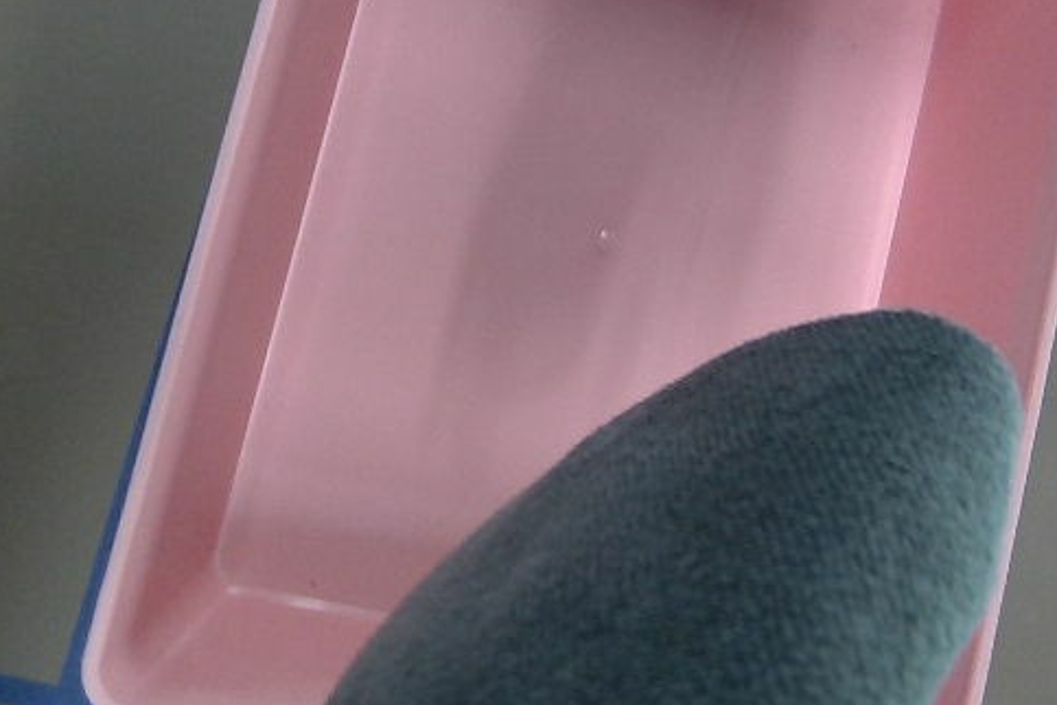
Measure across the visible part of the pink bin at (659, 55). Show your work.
Real span ≈ 24.6 cm
Edge pixels: (217, 171), (1051, 338)
Span in pixels = √((1051 − 217)² + (338 − 171)²) = 851 px
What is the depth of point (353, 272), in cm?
37.4
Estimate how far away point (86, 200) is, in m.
0.365
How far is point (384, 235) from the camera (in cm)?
37.6
